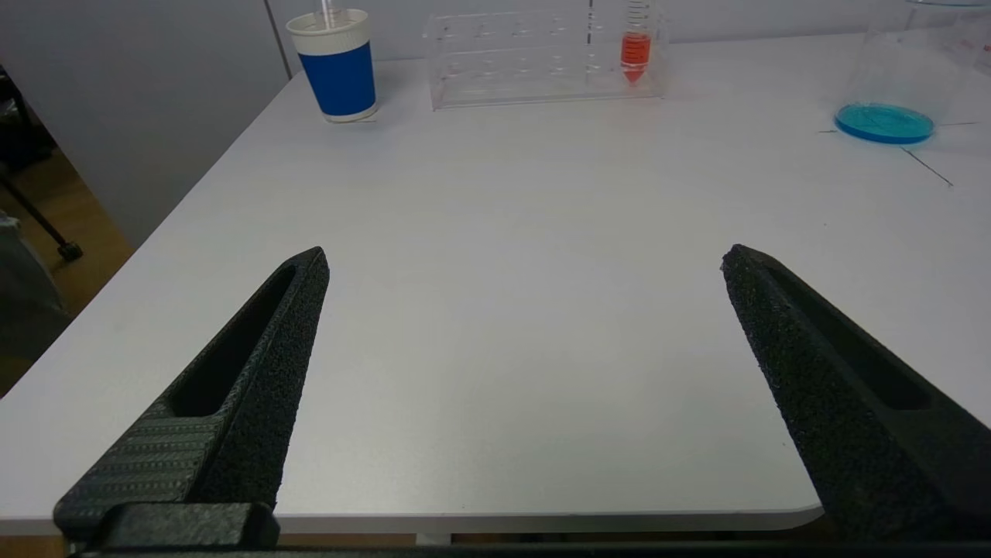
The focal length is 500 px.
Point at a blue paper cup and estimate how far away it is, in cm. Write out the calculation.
Location: (331, 47)
Opposite edges: (305, 70), (371, 63)
Size in pixels = sqrt((371 - 305)^2 + (70 - 63)^2) = 66 px
Actual size: about 6.4 cm
Distance = focal length * actual size / size in pixels = 500 * 6.4 / 66 = 48.5 cm
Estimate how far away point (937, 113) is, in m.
0.39
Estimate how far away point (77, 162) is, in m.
0.86
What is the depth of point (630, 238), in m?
0.34
